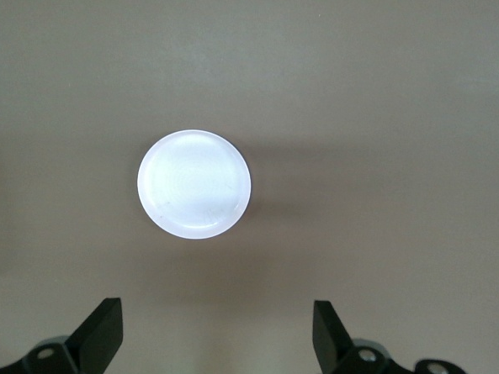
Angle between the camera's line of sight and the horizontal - 75°
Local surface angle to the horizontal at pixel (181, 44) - 0°
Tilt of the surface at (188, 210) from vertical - 89°
